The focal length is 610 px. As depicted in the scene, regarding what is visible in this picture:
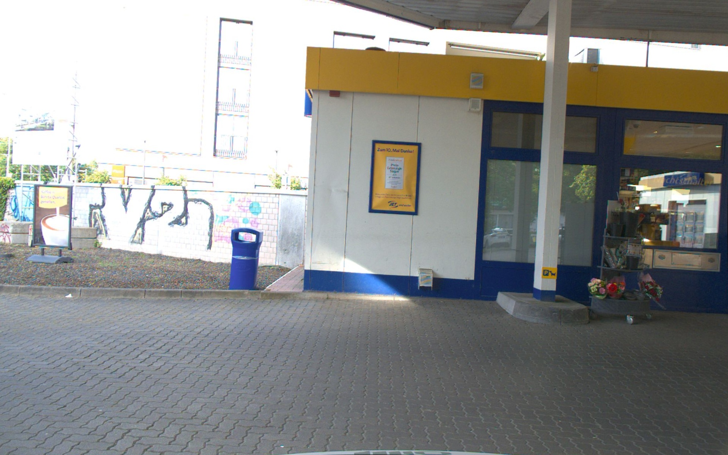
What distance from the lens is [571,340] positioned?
22.9ft

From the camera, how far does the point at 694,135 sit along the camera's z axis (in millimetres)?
11224

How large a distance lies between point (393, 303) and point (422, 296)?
0.61 m

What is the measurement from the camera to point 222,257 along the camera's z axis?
15203mm

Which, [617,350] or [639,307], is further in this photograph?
[639,307]

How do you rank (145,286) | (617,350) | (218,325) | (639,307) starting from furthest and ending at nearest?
1. (145,286)
2. (639,307)
3. (218,325)
4. (617,350)

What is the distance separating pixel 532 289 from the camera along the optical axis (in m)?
9.31

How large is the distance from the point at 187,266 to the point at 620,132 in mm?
9187

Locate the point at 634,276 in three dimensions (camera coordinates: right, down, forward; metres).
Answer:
(4.00, 0.76, 9.26)

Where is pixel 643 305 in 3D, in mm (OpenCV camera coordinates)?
(3639, 1034, 8156)

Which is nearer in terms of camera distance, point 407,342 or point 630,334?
point 407,342

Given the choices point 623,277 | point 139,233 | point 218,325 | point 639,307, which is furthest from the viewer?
point 139,233

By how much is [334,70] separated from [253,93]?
1248 inches

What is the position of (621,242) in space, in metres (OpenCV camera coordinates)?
(3.52, 0.26, 8.57)

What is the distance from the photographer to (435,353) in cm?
636

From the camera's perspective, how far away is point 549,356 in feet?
20.8

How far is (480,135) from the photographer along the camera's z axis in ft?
30.3

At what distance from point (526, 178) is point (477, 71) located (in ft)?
5.67

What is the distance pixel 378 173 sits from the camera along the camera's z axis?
9.24 metres

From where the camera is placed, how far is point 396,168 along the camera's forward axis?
9.22m

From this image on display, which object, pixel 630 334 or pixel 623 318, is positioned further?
pixel 623 318

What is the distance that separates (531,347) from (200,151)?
35.0m

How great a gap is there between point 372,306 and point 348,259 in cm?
85
